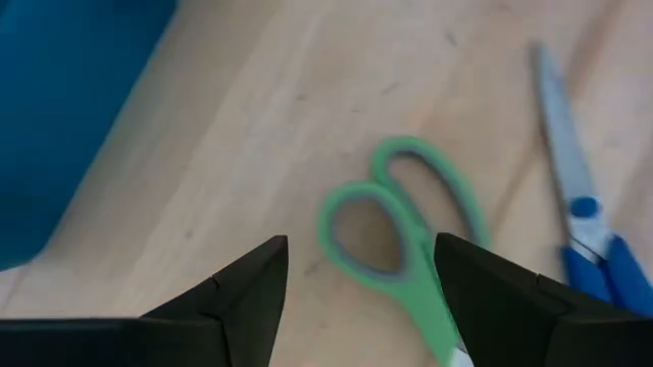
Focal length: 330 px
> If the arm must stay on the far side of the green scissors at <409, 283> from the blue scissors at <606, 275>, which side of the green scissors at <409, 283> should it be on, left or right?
left
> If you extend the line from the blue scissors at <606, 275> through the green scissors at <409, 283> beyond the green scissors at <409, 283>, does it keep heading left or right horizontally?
left
